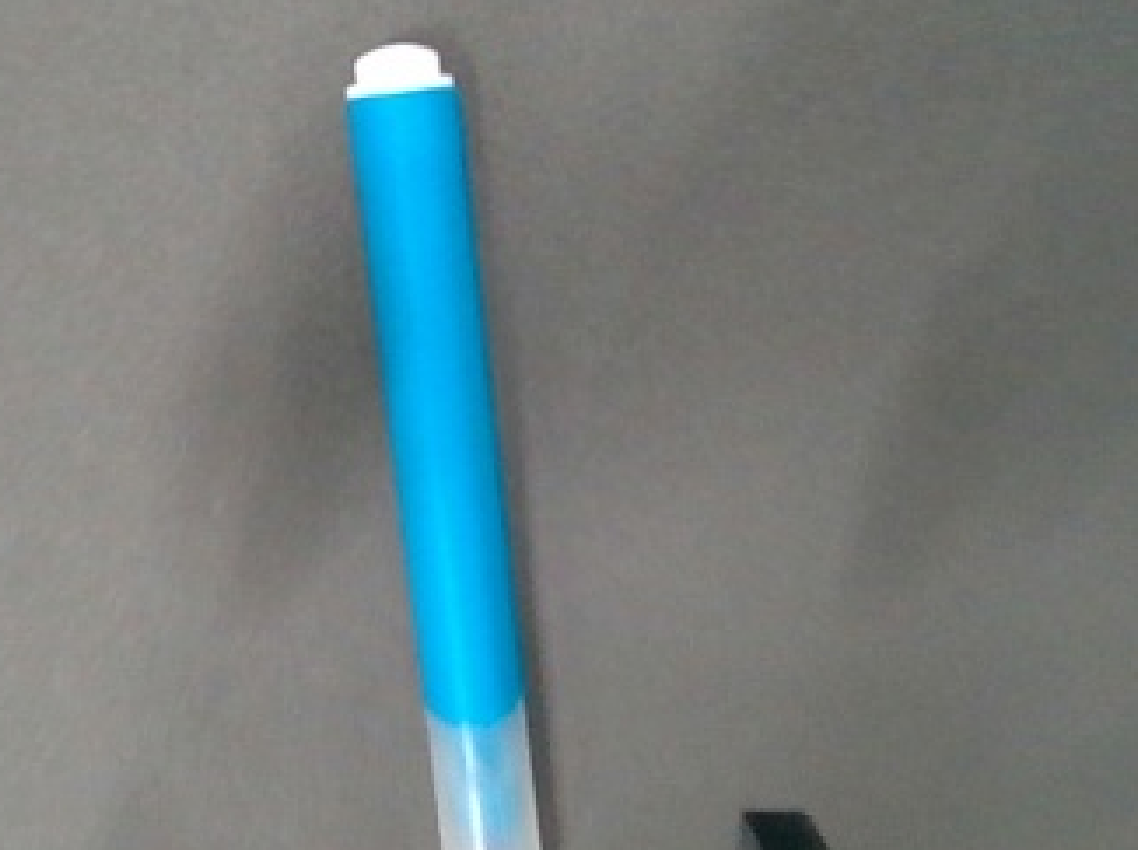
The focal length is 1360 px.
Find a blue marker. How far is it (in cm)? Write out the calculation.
Location: (407, 124)
Edge pixels: (399, 500), (503, 487)
Span in pixels = sqrt((503 - 399)^2 + (500 - 487)^2) = 105 px
Physical span: about 1.5 cm
Depth = focal length * physical span / span in pixels = 1360 * 1.5 / 105 = 19.4 cm
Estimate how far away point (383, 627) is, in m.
0.208
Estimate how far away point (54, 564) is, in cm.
20.7
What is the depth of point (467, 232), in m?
0.190
